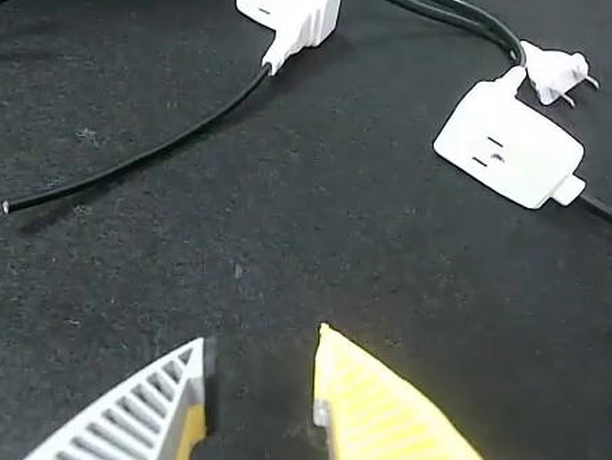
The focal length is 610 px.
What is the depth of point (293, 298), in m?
0.209
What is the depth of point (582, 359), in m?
0.209
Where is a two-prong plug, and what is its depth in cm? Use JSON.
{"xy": [552, 68], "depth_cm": 28.4}
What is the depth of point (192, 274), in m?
0.210
